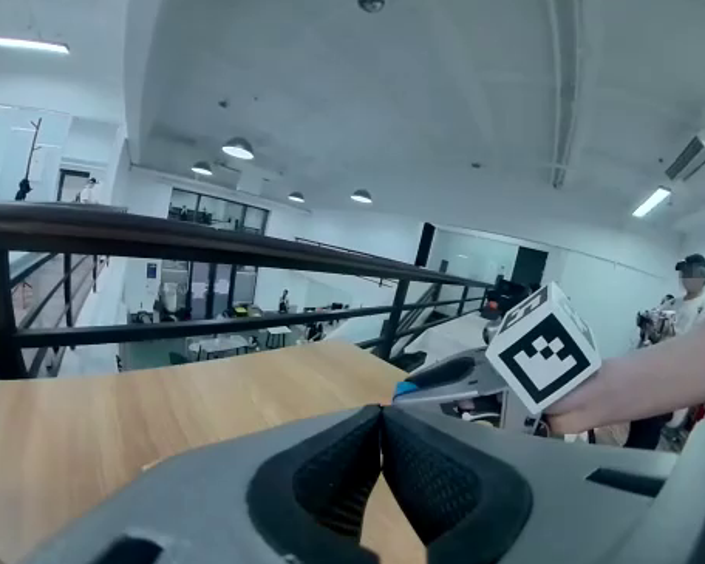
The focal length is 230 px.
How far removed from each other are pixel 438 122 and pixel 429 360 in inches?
148.80

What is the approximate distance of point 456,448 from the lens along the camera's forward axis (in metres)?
0.062

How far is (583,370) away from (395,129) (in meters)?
4.448

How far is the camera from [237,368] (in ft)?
1.461

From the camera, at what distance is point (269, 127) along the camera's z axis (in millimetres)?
3978

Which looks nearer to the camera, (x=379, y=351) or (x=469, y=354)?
(x=469, y=354)

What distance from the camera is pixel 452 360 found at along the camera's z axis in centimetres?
25.4

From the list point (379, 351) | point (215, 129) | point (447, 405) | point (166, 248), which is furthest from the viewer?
point (215, 129)

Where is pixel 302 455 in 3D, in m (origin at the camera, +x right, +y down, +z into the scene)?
(-0.017, 0.055, 0.064)

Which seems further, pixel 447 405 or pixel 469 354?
pixel 469 354

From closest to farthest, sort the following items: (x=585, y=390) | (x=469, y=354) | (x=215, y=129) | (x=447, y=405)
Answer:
(x=585, y=390)
(x=447, y=405)
(x=469, y=354)
(x=215, y=129)

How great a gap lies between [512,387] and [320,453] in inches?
5.85

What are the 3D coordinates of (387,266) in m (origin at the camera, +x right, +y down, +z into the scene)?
(0.154, -0.070, 1.035)

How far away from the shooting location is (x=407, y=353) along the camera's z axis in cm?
107.2

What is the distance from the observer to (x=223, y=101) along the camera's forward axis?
3177 millimetres

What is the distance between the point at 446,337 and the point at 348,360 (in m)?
0.607

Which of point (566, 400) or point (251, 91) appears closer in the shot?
point (566, 400)

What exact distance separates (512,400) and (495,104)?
3.886m

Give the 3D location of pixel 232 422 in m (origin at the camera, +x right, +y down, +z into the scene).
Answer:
(-0.185, 0.208, 0.303)

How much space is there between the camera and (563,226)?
366.2 centimetres

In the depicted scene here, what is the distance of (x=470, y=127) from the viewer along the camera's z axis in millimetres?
3076

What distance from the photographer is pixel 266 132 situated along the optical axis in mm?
4147

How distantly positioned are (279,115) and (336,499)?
15.806 feet
